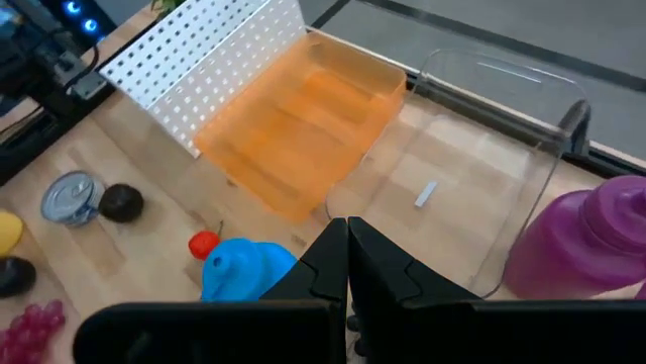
<question>Are my fingertips within 41 cm of the magenta bottle at (x=577, y=254)? True or false?</question>
<answer>true</answer>
<question>What is the distance between the camera and the white perforated tray at (x=225, y=49) (centimeters)?</question>
<answer>around 45.6 cm</answer>
<question>How far forward along the gripper's pointing direction does the tomato sit relative to the gripper's fingertips (centimeters)?</question>
<answer>around 26.3 cm</answer>
<question>Project the fingertip-to-orange tray at (x=290, y=137) vector onto the approach axis: how long is it (centimeters)?</question>
<answer>around 39.8 cm</answer>
<question>Need to align with the white perforated tray at (x=225, y=49): what's my horizontal and vertical correction (centimeters)?</question>
<answer>14.5 cm left, 6.6 cm up</answer>
<question>Align with the tomato: left or right?</question>
<answer>left</answer>
<question>sideways move needed to align with the orange tray at (x=290, y=137) (centimeters)?</question>
<answer>5.9 cm left</answer>
<question>For the tomato, give the up-or-down offset from the gripper's boresight in the wrist image. Give it in centimeters.</question>
<answer>16.1 cm down</answer>
